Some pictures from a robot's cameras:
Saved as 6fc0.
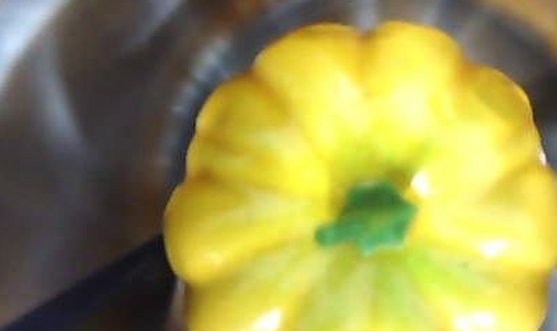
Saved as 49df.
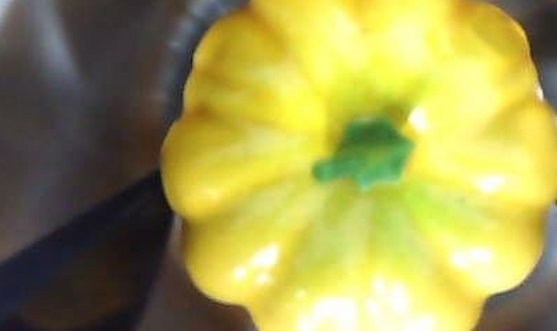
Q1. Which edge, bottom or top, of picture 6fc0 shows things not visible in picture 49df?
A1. top

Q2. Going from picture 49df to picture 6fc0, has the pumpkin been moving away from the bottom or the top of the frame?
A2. the top

